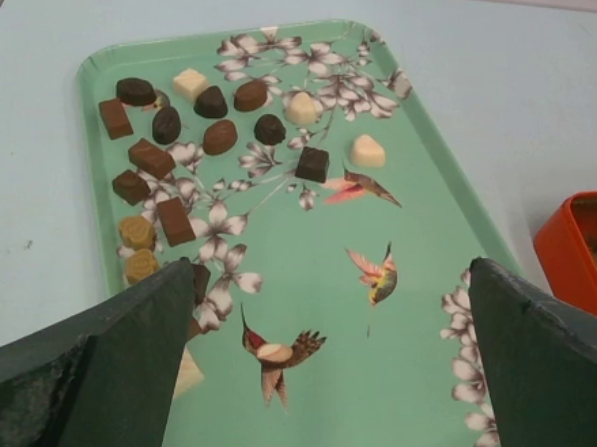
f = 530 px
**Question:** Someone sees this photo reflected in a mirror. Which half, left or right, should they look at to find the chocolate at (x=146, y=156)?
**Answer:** right

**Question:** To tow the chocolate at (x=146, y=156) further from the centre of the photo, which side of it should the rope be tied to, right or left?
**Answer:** left

